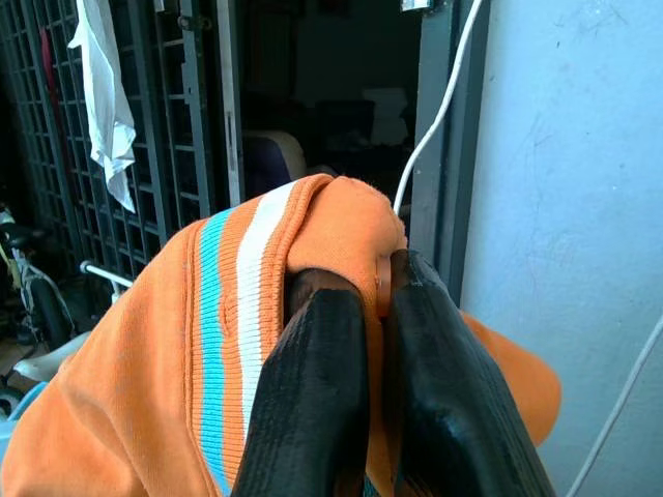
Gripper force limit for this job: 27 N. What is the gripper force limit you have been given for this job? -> The gripper force limit is 27 N.
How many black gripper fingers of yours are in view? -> Two
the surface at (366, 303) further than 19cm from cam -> No.
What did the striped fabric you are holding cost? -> Can't tell from the photo
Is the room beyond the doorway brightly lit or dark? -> Dark
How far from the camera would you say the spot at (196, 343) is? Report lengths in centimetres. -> 10.1
